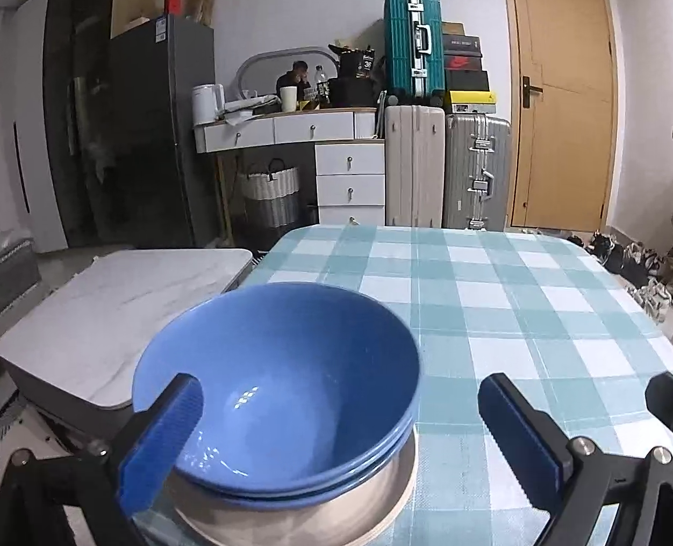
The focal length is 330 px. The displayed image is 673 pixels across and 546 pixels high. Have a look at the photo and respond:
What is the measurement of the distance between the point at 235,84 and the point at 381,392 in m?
2.17

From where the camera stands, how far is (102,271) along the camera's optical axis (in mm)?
825

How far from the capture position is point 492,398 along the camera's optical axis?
0.306ft

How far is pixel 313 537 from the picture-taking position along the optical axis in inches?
6.61

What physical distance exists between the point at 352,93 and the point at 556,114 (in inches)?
56.73

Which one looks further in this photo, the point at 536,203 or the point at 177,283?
the point at 536,203

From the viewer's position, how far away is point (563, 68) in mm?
1521

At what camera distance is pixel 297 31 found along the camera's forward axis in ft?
5.37

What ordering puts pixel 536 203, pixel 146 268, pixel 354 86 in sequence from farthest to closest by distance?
pixel 536 203
pixel 354 86
pixel 146 268

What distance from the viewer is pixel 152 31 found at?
4.051 feet

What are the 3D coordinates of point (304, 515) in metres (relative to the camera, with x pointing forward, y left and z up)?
(0.189, 0.024, -0.173)

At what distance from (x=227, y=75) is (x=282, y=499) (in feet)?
7.48

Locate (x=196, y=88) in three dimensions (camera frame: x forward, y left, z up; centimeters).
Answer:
(147.8, 76.2, 100.7)

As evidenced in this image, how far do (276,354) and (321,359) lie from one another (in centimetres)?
3.6

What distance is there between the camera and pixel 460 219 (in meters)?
1.61

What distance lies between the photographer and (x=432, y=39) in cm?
128.0

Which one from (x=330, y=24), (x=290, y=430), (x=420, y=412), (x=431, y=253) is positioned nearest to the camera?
(x=290, y=430)

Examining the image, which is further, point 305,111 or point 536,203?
point 536,203

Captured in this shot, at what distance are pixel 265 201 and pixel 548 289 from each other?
1.47 metres

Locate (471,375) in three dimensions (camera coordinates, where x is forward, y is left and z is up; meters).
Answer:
(0.321, -0.144, -0.109)

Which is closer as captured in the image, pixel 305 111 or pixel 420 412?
pixel 420 412

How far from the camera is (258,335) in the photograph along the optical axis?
24.8cm

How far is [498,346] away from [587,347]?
135 millimetres
